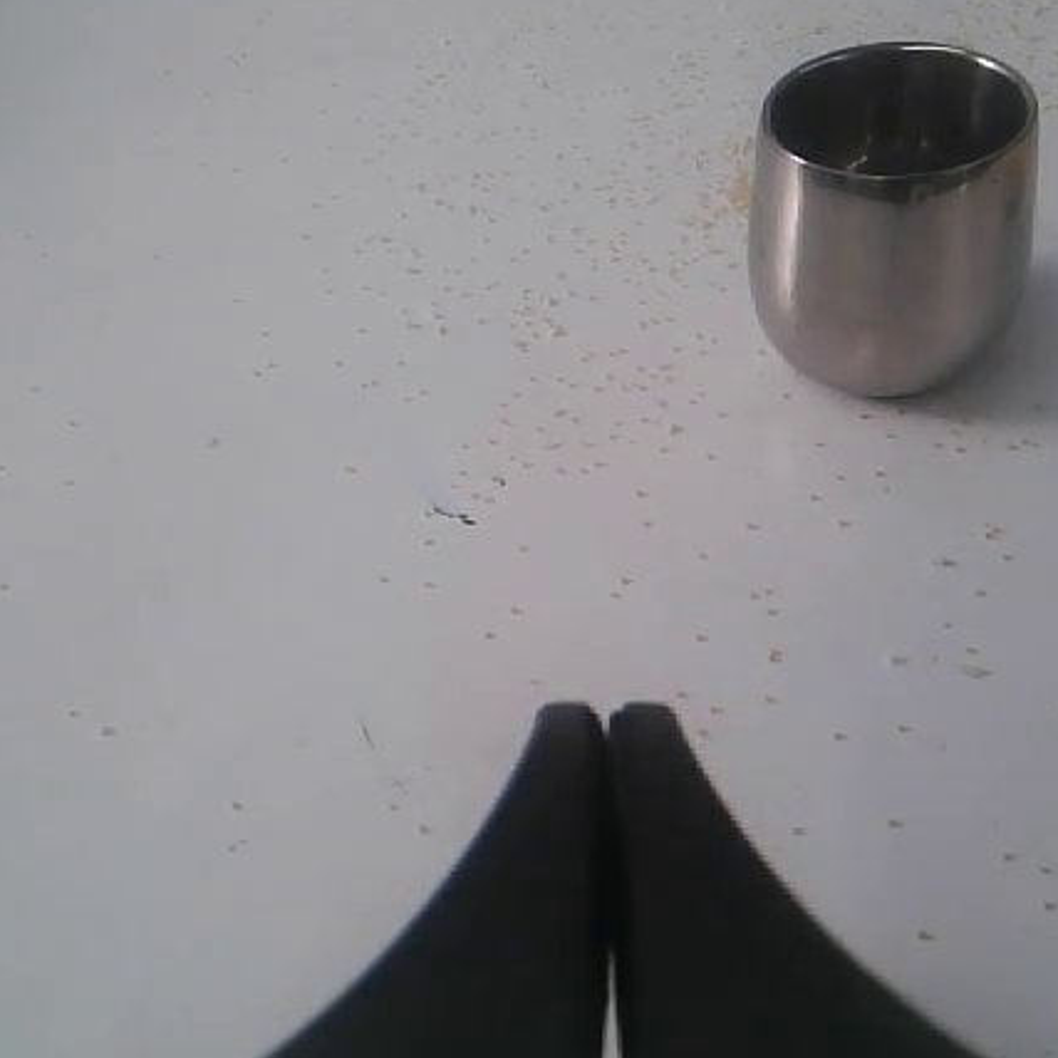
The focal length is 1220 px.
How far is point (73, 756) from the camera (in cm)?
28.2
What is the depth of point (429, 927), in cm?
7.8
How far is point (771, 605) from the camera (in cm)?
29.3
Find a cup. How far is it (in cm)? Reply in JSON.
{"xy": [895, 149], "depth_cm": 34.0}
